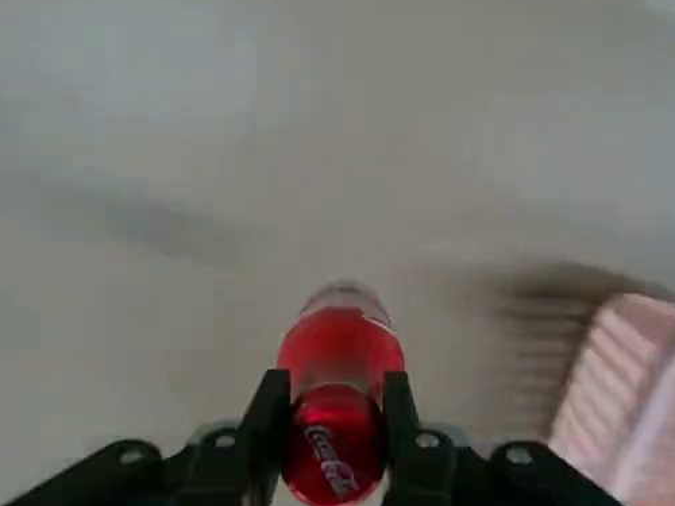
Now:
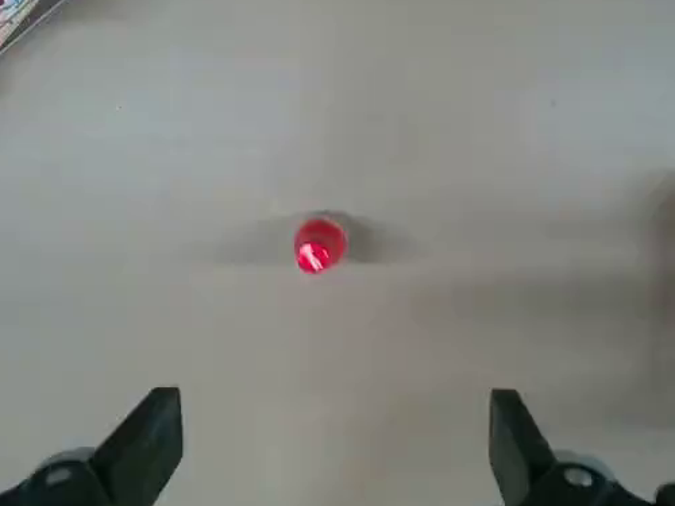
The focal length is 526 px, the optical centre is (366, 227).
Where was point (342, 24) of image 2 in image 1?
[211, 8]
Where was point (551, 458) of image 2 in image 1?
on the gripper
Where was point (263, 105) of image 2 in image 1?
[103, 80]
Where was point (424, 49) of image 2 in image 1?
[301, 59]
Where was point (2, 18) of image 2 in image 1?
out of view
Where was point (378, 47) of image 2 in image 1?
[248, 45]
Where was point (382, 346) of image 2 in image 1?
[188, 377]
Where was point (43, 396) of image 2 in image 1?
out of view
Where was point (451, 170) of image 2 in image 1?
[303, 205]
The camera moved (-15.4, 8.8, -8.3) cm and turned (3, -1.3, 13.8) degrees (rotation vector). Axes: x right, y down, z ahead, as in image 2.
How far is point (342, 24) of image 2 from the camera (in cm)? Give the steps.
Same point in image 1: (211, 8)
Lens distortion: small
With the camera's turn undone = (211, 8) rotated by (-3, 1.3, -13.8) degrees = (183, 81)
Disparity in x = 183 - 342 = -159 px
Pixels from centre = 183 - 366 = -183 px
Depth = (focal length × move right - pixels from centre × move ahead) / disparity = (526 × (-15.4) - (-183) × (-8.3)) / (-159) = (-8100.4 - 1518.9) / (-159) = -9619.3 / (-159) = 60.5 cm
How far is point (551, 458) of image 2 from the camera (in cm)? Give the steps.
Same point in image 1: it moves with the camera, so can't triangulate
Estimated depth ≈ 10.7 cm
